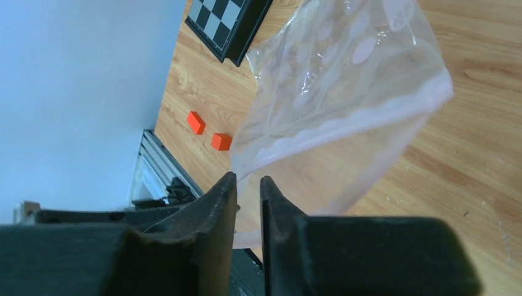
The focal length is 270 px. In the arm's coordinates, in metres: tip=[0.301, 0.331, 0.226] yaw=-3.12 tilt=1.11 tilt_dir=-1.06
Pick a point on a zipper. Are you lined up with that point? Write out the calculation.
Zipper: at (369, 114)
Where the gripper would land if it went straight down: (380, 166)
Error right in the picture ≈ 0.002 m
Error up in the picture ≈ 0.056 m
Picture right, in the arm's axes = (cos(yaw), sin(yaw)) = (cos(-3.12), sin(-3.12)) = (-1.000, -0.022)
Picture up, in the arm's axes = (-sin(yaw), cos(yaw)) = (0.022, -1.000)
Move = error right × picture right + error up × picture up = 0.002 × (-1.000, -0.022) + 0.056 × (0.022, -1.000) = (-0.001, -0.056) m
Target = tip + move = (0.301, 0.331) + (-0.001, -0.056) = (0.300, 0.275) m
Length of the move = √((-0.001)² + (-0.056)²) = 0.056 m
Lined up (within 0.02 m)? 0.056 ≥ 0.02, so no
